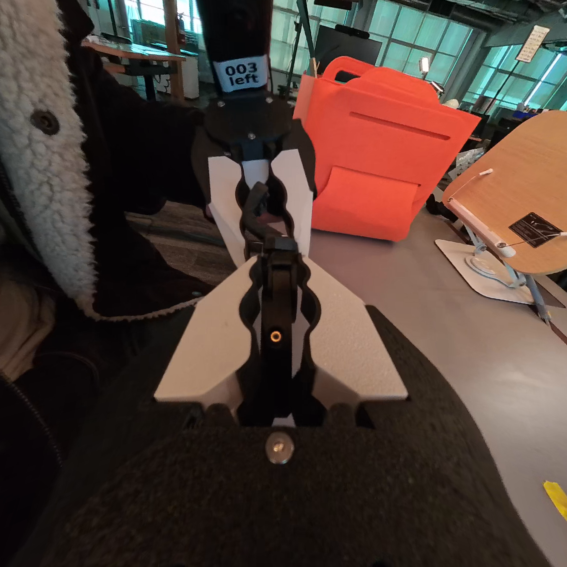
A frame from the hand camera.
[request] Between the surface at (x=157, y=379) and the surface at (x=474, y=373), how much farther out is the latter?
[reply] 0.283 m
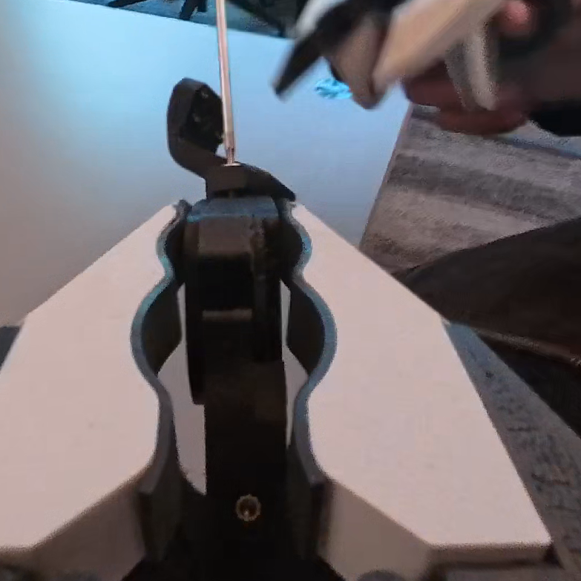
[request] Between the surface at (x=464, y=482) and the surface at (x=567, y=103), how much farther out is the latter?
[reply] 0.235 m
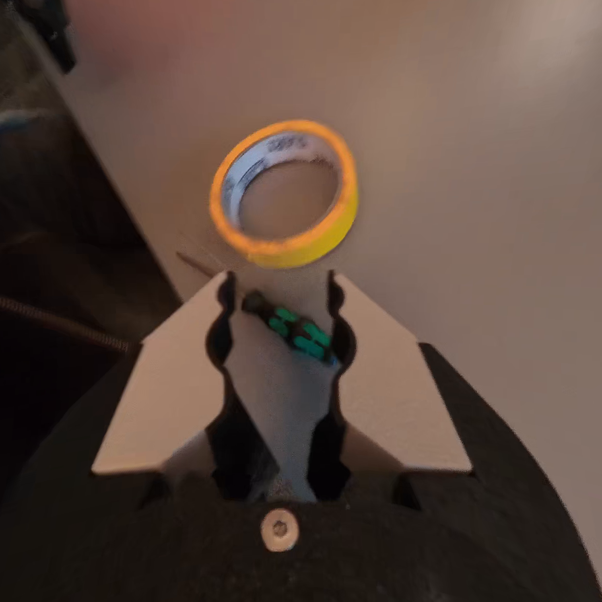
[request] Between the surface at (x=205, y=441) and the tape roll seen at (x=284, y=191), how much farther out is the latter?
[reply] 0.171 m
